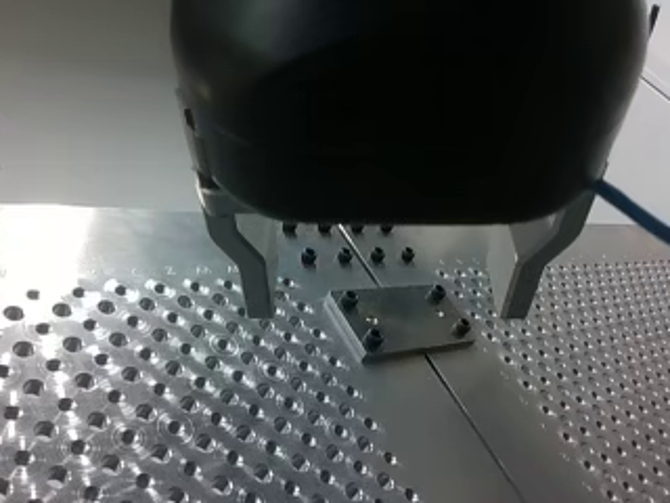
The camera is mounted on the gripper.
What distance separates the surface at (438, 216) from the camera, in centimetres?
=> about 9.1 centimetres
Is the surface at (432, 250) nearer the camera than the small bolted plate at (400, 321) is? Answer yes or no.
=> no
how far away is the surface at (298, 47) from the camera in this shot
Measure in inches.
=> about 2.9 inches
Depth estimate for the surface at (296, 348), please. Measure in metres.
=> about 0.340 metres
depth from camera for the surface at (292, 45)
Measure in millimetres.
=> about 73 millimetres
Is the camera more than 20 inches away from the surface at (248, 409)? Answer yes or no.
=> no
